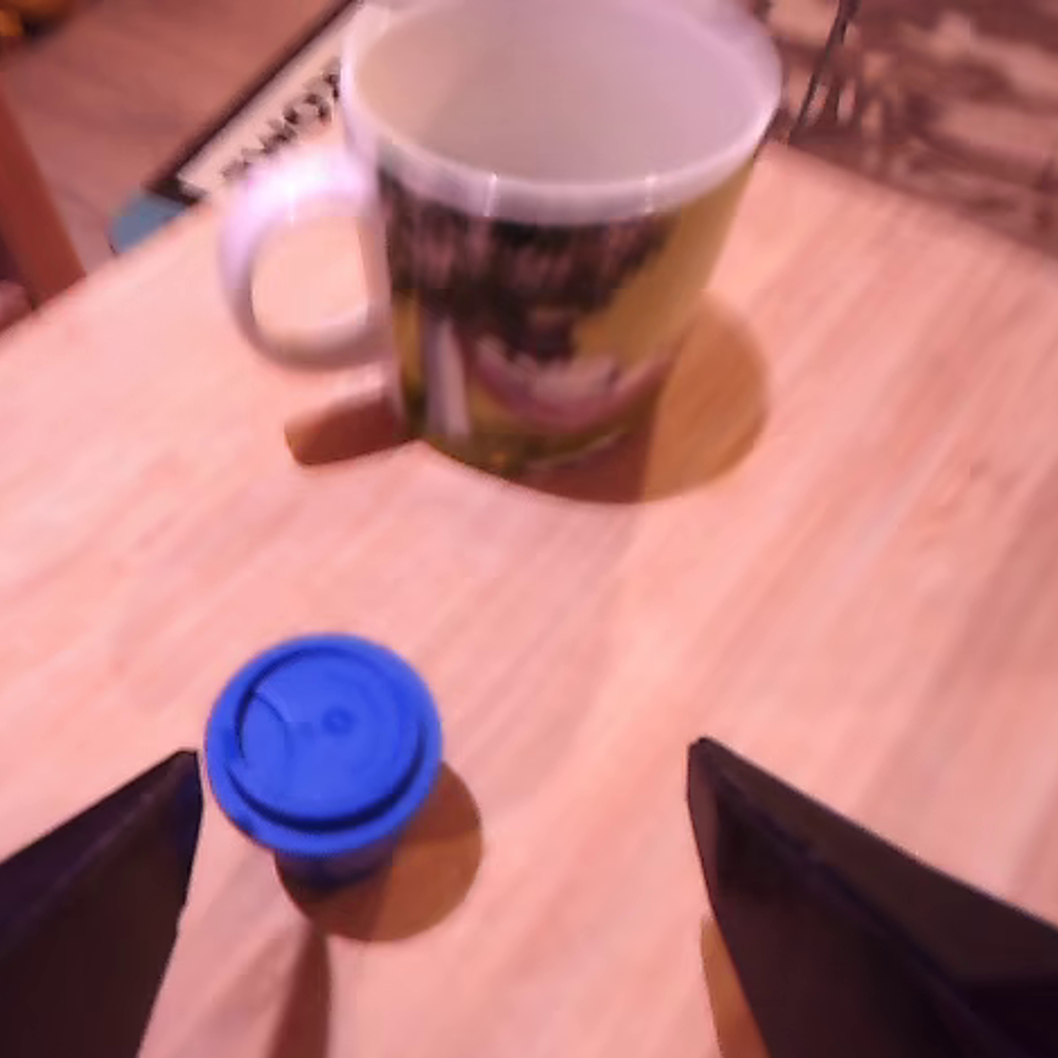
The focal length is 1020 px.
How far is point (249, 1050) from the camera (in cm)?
16.4
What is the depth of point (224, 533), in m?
0.224
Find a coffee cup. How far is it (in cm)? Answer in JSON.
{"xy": [540, 310], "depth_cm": 18.8}
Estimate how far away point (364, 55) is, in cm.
19.8
